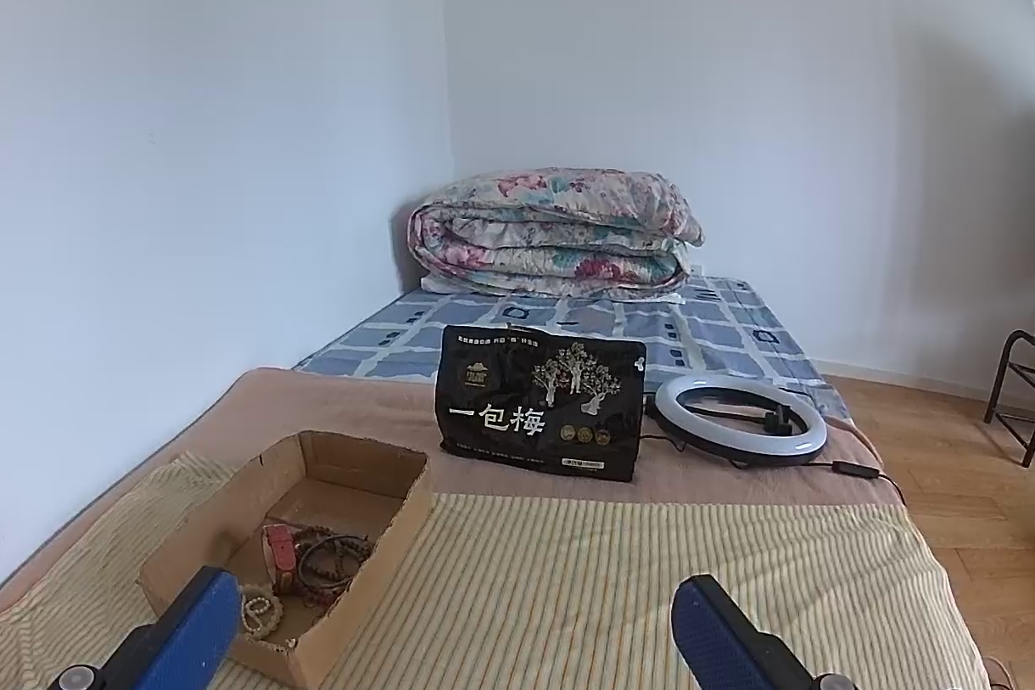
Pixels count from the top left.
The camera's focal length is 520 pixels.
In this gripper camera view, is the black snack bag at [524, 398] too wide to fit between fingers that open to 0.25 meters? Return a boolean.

False

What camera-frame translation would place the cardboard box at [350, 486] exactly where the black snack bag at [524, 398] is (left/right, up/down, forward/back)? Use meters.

0.190 to the right, 0.096 up and 0.020 forward

